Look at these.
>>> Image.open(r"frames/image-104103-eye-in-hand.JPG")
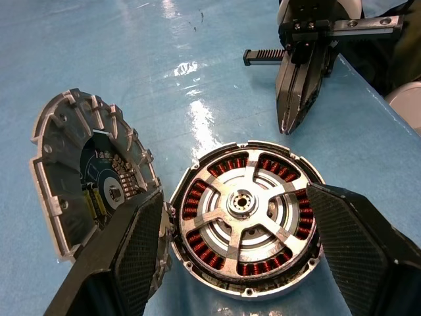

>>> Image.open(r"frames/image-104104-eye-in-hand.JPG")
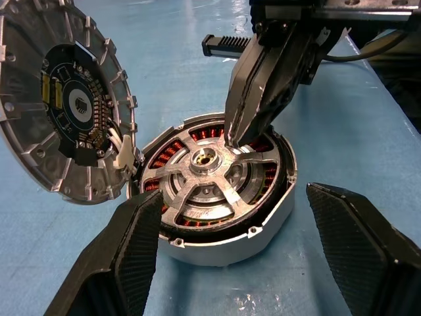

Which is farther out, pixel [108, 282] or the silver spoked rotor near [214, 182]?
The silver spoked rotor near [214, 182]
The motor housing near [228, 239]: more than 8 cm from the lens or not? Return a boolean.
True
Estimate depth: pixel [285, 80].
Roughly 12.3 cm
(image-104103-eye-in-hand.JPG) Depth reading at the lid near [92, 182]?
Roughly 11.6 cm
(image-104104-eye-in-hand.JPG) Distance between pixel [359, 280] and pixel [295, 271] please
Roughly 6.1 cm
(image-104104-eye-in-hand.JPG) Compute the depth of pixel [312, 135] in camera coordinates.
Roughly 18.7 cm
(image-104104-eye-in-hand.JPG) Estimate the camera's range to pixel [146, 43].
Roughly 32.0 cm
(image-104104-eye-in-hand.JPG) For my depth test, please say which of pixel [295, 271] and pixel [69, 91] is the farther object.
Pixel [295, 271]
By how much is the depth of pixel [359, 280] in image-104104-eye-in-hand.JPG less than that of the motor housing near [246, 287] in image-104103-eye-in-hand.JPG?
6.5 cm
